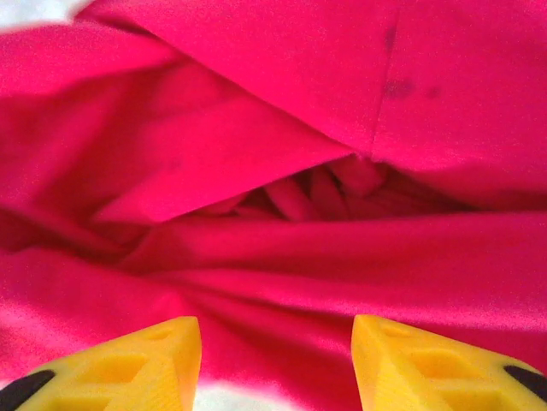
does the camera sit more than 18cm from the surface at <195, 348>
No.

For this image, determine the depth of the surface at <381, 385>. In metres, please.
0.069m.

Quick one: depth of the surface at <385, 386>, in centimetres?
6.7cm.

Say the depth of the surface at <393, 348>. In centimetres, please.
7.0cm.

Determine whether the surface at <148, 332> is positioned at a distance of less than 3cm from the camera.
No.

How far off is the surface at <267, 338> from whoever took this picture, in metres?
0.133m.

